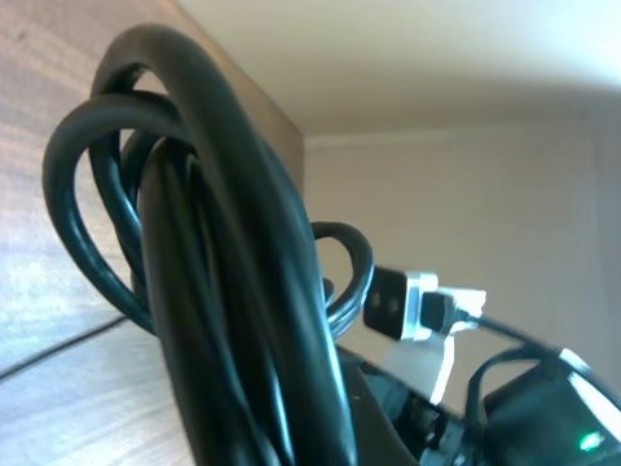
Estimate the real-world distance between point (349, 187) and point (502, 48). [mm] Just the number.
447
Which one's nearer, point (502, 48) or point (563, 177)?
point (502, 48)
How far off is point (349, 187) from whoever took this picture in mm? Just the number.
1002
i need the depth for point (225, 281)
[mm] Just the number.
64
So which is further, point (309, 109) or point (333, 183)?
point (333, 183)
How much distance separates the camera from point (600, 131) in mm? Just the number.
853
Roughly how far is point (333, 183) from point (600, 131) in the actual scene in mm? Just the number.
581
